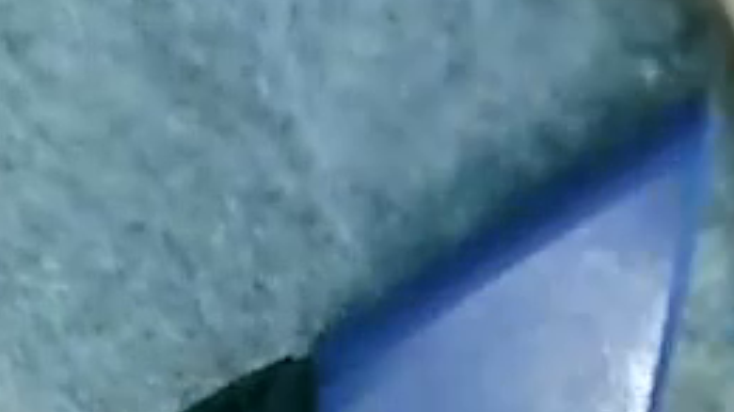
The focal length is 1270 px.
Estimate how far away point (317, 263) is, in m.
0.120
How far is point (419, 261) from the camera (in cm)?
12.0
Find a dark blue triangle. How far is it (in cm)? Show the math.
Location: (551, 371)
Opposite edges: (335, 325), (661, 394)
Span in the image = √((661 − 335)² + (394 − 325)²) = 333 px
Physical span ≈ 3.1 cm
Depth = focal length × physical span ÷ span in the image = 1270 × 3.1 ÷ 333 = 11.8 cm
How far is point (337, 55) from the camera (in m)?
0.110
